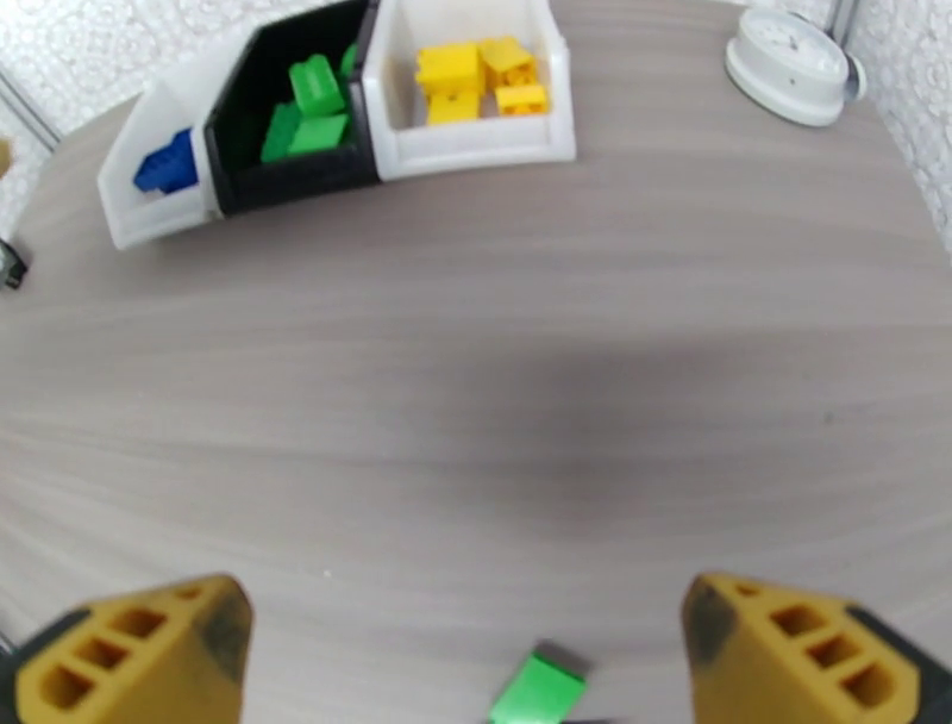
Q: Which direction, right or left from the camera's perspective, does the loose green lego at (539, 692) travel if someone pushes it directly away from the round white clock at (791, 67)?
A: left
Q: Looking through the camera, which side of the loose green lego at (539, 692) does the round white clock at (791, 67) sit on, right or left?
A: right
